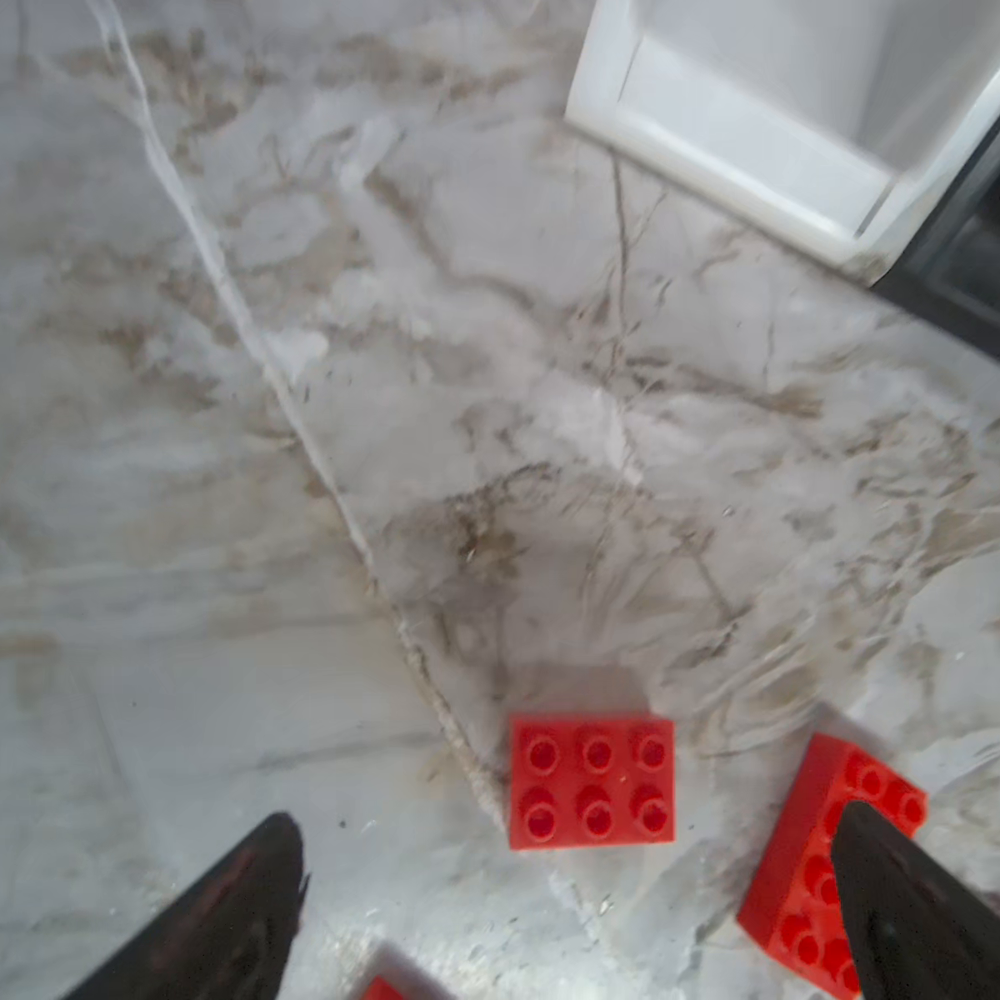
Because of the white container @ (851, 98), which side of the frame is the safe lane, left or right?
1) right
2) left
2) left
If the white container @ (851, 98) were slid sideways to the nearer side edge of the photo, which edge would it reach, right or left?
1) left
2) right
2) right
